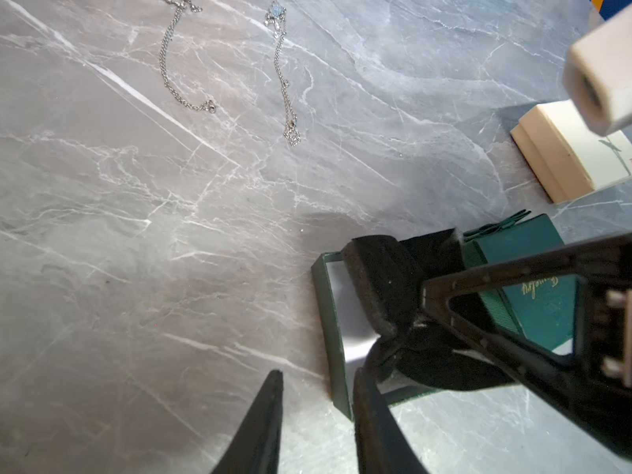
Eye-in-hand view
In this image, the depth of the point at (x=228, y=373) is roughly 156 millimeters.
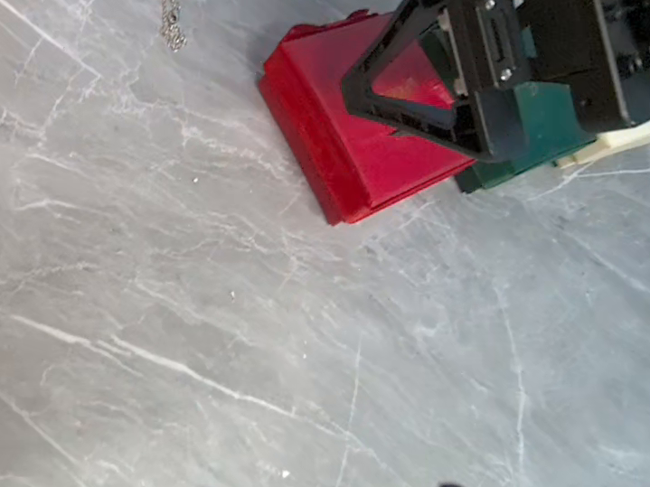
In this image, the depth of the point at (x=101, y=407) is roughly 226 millimeters.
